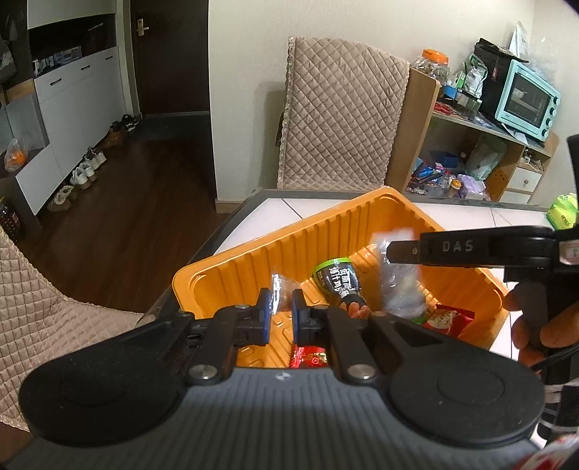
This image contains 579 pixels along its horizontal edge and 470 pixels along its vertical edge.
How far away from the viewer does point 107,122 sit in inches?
77.67

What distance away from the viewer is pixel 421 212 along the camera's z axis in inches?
11.34

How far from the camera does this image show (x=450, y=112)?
28.27 inches

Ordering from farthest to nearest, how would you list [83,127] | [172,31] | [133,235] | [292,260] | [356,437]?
[172,31] → [83,127] → [133,235] → [292,260] → [356,437]

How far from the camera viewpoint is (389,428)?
0.129ft

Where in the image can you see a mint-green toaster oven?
[532, 101]

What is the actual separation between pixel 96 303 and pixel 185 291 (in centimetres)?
114.5

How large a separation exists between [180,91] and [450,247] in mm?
2825

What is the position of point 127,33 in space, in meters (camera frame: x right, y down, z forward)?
(-1.525, -1.925, 1.793)

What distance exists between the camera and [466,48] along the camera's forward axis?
0.824 meters

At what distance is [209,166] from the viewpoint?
1.801m

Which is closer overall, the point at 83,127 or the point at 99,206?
the point at 99,206

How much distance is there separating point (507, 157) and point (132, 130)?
2930 mm

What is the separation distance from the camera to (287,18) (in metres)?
0.814

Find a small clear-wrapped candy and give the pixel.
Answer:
[280, 289]

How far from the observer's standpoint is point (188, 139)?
2.097 metres

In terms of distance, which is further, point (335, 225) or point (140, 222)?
point (140, 222)

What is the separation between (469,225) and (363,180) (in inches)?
26.59

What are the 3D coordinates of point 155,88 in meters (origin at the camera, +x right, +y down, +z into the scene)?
(-1.308, -1.446, 2.285)

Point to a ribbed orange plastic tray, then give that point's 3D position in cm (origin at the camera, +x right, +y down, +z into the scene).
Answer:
(253, 260), at (-2.6, 2.8, 23.7)

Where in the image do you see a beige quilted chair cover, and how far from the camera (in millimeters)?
[340, 123], 898 millimeters

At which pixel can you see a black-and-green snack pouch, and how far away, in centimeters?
[338, 282], 26.7 centimeters
